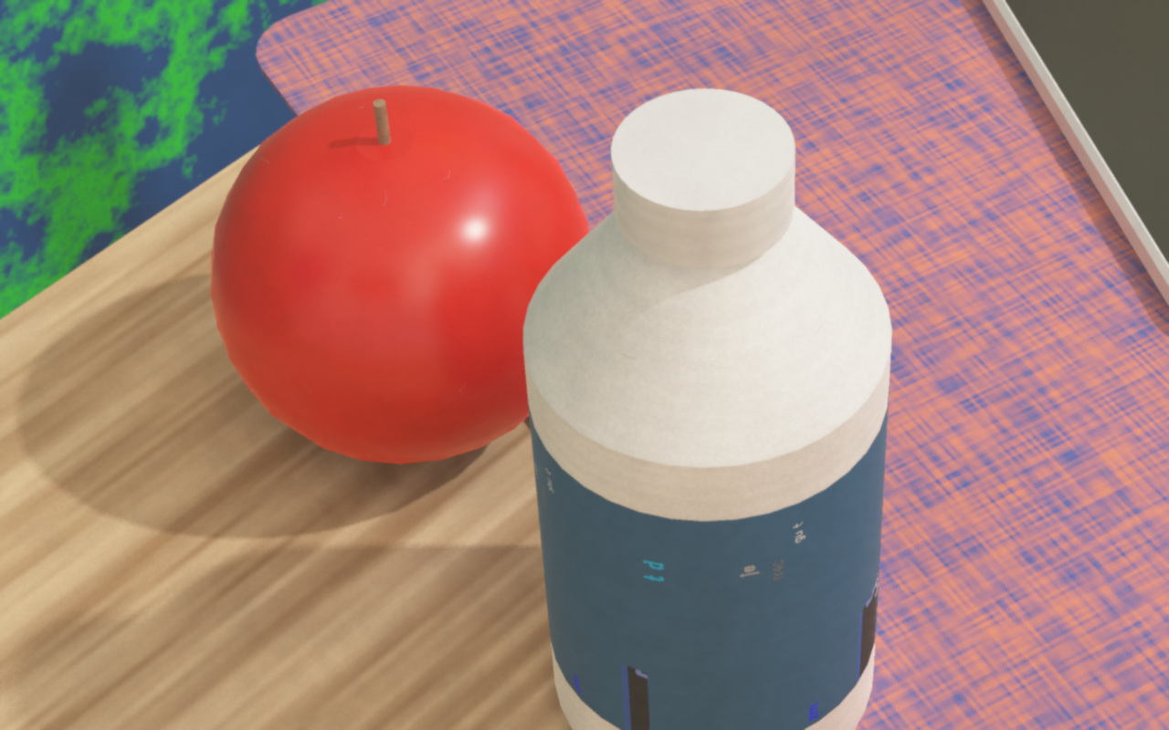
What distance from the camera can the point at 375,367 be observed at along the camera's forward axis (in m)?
0.512

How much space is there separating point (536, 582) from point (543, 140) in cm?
13.8

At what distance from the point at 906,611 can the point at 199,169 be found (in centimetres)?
50.6

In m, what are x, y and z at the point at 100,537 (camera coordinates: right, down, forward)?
(-0.104, 0.037, 0.552)

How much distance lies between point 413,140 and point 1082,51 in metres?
0.196

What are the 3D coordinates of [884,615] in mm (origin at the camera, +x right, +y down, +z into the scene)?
(61, 51, 525)

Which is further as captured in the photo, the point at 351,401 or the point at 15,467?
the point at 15,467

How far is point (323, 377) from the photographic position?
1.692ft

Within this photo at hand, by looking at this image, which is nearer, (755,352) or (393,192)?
(755,352)

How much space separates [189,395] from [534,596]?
0.100 meters

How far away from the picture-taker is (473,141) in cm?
52.3

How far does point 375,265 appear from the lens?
1.663 feet

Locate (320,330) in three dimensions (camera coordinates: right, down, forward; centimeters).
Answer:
(-5.3, -0.7, 51.1)

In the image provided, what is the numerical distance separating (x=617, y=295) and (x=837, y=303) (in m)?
0.038

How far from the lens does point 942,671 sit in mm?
514

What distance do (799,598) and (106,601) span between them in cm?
16.1

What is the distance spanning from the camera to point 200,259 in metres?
0.611

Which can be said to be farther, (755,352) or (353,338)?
(353,338)

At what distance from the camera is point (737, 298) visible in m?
0.422

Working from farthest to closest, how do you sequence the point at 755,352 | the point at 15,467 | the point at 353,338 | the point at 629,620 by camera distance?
the point at 15,467
the point at 353,338
the point at 629,620
the point at 755,352

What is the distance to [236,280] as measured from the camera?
523 mm

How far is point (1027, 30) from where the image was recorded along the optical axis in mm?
639

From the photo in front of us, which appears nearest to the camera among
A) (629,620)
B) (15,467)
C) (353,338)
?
(629,620)
